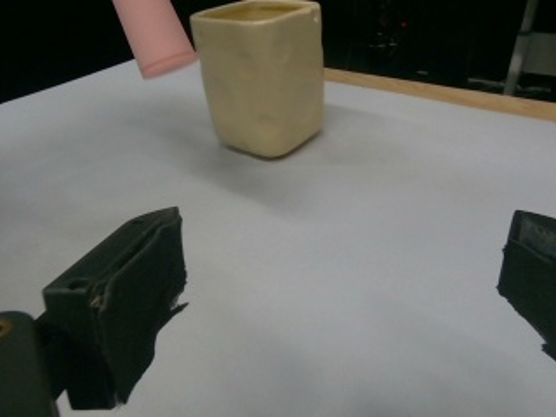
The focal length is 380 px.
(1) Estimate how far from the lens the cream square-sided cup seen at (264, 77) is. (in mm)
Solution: It's roughly 277 mm from the lens.
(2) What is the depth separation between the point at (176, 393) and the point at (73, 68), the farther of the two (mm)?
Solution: Close to 555 mm.
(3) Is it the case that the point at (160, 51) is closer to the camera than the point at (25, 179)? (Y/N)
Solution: Y
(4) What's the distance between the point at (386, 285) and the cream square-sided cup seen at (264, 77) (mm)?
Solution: Around 171 mm, point to point.
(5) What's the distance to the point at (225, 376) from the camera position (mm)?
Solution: Roughly 176 mm.
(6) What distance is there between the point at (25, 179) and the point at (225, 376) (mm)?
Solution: Somewhere around 281 mm.
